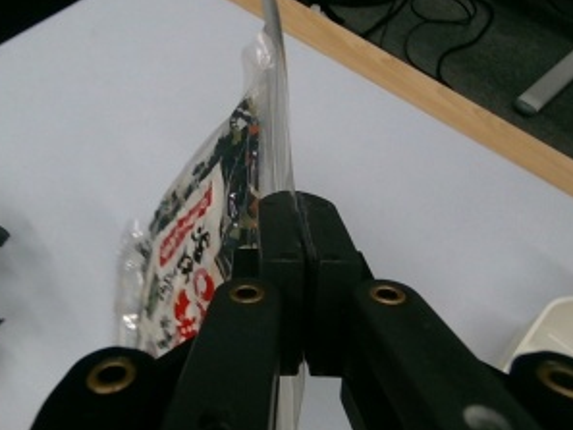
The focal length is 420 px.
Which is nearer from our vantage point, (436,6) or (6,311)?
(6,311)

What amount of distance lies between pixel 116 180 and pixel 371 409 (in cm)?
36.6

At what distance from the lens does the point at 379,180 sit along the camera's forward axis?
39.3 centimetres

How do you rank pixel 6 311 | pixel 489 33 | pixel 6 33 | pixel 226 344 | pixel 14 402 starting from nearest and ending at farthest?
pixel 226 344 < pixel 14 402 < pixel 6 311 < pixel 6 33 < pixel 489 33

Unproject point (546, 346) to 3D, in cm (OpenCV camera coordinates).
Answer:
(18.3, 9.3, 30.9)

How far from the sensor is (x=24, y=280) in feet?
1.098

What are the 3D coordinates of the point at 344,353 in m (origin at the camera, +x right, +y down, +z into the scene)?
(0.011, 0.027, 0.081)

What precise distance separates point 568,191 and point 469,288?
158 mm

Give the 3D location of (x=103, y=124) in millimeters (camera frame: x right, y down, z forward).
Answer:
(-188, -93, 416)

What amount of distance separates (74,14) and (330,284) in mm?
562

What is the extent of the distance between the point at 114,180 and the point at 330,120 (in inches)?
8.64

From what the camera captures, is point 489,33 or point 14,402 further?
point 489,33

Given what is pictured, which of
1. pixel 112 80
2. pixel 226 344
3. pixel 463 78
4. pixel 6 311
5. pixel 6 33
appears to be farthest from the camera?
pixel 463 78

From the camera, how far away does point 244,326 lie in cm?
6.4

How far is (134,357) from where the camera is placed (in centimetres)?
5.9

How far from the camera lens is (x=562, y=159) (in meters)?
0.434

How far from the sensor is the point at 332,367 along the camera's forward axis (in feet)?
0.274

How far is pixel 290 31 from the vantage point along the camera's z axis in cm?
51.8

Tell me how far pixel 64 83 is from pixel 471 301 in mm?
454

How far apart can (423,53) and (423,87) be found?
103.7cm

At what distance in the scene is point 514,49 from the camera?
1415 mm

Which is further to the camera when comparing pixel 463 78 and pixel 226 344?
pixel 463 78

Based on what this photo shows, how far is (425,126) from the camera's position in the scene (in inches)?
16.78
